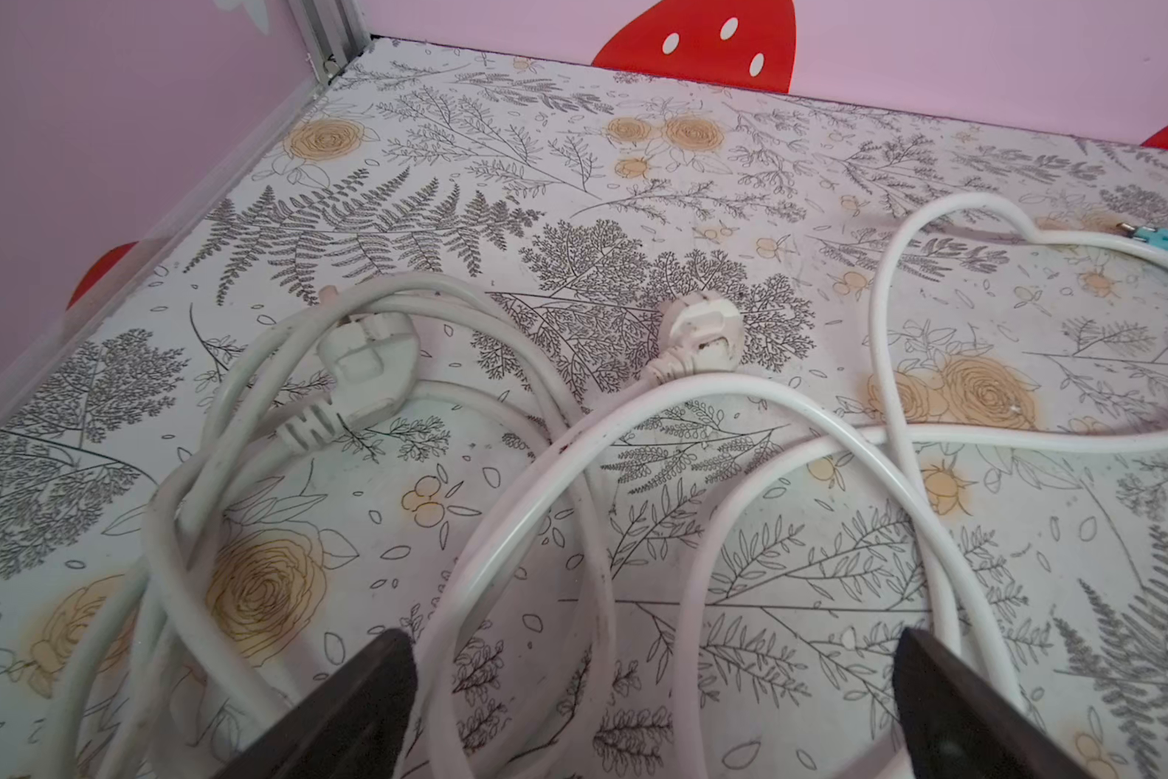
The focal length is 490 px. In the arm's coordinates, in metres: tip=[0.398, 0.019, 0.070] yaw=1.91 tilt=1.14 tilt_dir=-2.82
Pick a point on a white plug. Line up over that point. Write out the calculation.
White plug: pixel (694, 341)
Where the gripper would land: (642, 706)
Offset right in the picture ≈ 0.016 m
Offset up in the picture ≈ 0.100 m
Picture right, in the arm's axes = (cos(yaw), sin(yaw)) = (cos(1.91), sin(1.91)) = (-0.333, 0.943)
Picture up, in the arm's axes = (-sin(yaw), cos(yaw)) = (-0.943, -0.333)
Move = offset right × picture right + offset up × picture up = 0.016 × (-0.333, 0.943) + 0.100 × (-0.943, -0.333) = (-0.100, -0.018) m
Target = tip + move = (0.398, 0.019) + (-0.100, -0.018) = (0.298, 0.001) m
Length of the move = √((-0.100)² + (-0.018)²) = 0.102 m
Lined up to begin with (within 0.02 m)? 0.102 ≥ 0.02, so no
